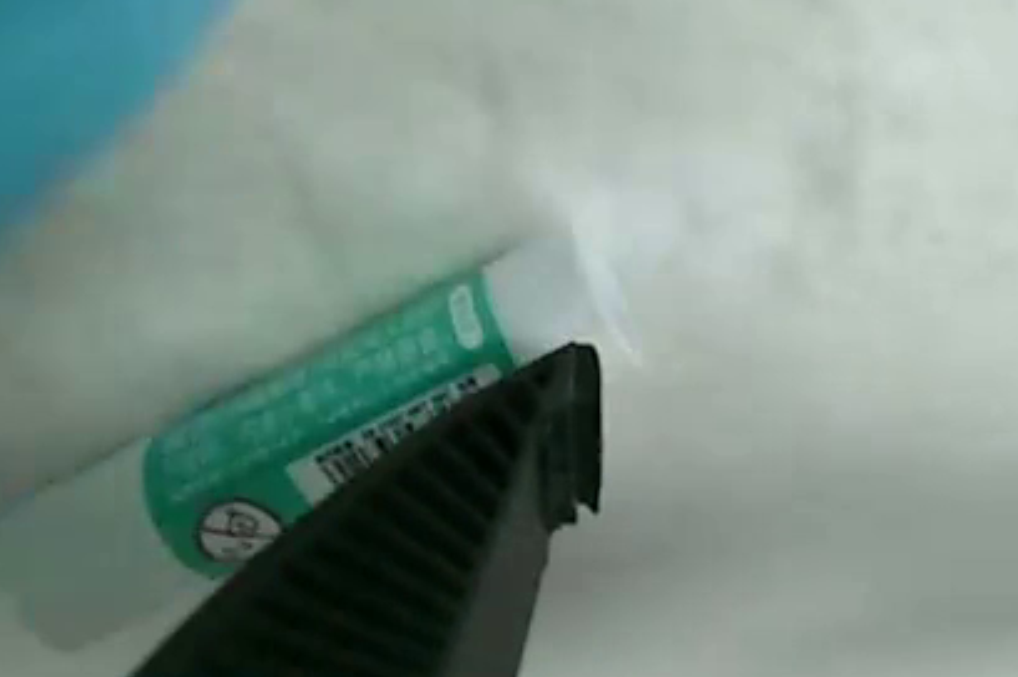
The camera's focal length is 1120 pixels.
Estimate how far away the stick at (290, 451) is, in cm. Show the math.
Physical size ≈ 8.3 cm
Edge pixels: (17, 596), (582, 297)
Size in pixels = √((582 − 17)² + (596 − 297)²) = 639 px
Depth = focal length × physical size / size in pixels = 1120 × 8.3 / 639 = 14.5 cm
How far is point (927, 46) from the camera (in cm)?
14.2
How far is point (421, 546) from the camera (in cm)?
9.9
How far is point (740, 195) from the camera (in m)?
0.149
